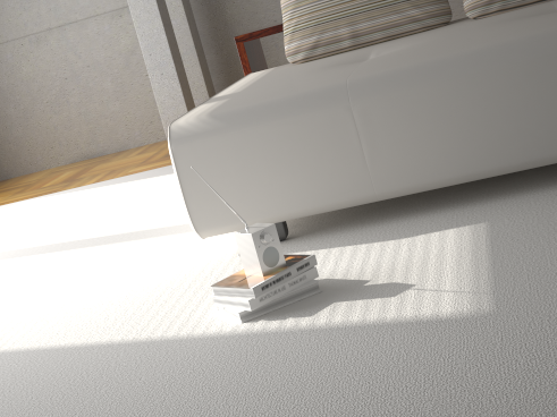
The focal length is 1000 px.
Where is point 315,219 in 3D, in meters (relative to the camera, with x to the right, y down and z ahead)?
(0.14, 0.04, 3.92)

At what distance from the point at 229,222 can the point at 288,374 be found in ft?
4.08

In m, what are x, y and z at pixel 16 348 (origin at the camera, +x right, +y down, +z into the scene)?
(-0.85, 0.45, 3.27)

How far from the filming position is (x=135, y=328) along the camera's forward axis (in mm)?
3147

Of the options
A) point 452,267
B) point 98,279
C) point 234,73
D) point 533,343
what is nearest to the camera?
point 533,343

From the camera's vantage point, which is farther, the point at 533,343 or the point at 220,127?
the point at 220,127

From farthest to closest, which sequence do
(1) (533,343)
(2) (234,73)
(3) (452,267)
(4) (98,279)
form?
1. (2) (234,73)
2. (4) (98,279)
3. (3) (452,267)
4. (1) (533,343)

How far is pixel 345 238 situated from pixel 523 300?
1.06m

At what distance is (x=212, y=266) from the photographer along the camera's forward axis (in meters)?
3.63

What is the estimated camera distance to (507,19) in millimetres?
4078

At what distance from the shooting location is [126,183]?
6158mm

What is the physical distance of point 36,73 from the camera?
7.87 meters

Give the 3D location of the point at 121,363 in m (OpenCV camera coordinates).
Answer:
(-0.44, 0.43, 2.86)

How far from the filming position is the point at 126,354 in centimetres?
292

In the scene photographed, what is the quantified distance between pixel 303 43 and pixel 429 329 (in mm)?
2437

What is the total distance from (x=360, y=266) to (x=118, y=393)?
35.2 inches

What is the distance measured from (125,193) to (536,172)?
8.98 feet

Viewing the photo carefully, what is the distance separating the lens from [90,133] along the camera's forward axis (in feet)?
26.0

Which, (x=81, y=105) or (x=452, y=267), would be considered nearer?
(x=452, y=267)

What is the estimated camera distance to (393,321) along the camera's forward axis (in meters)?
2.63

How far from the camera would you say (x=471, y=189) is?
3.72m

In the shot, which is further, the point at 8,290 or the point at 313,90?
the point at 8,290

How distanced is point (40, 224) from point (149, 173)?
974 mm
